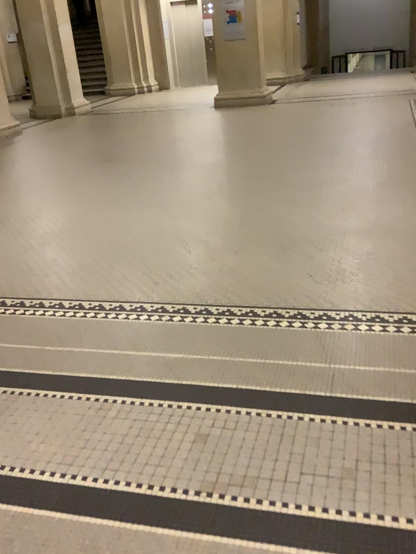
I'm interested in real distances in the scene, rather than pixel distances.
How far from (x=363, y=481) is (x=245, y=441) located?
43cm

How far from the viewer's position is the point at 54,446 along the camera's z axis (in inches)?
84.9

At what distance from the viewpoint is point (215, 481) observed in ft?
6.25

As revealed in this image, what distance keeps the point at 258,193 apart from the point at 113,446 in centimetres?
320

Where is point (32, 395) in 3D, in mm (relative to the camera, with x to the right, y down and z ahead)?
(-751, 506, 2492)

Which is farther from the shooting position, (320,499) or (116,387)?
(116,387)

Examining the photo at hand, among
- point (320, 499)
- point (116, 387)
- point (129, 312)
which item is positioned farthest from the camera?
point (129, 312)

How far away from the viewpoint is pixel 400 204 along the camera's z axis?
14.0 feet

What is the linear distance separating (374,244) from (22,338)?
2175 millimetres

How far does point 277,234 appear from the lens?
397 centimetres

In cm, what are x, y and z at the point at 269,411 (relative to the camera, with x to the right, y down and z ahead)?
(23, 51, 219)

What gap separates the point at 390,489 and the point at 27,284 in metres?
2.54

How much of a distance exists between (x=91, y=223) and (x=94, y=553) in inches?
126

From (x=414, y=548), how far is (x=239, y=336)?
1320 mm

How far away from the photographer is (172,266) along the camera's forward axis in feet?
11.9

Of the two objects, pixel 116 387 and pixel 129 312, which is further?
pixel 129 312

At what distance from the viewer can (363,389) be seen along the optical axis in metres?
2.26

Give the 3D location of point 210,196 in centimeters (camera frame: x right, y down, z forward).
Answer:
(2, -71, 496)

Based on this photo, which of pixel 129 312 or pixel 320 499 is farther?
pixel 129 312

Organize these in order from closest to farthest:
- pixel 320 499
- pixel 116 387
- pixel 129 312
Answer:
pixel 320 499 → pixel 116 387 → pixel 129 312

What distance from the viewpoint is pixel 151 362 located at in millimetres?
2623

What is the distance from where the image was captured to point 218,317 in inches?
116

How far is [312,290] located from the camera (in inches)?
122
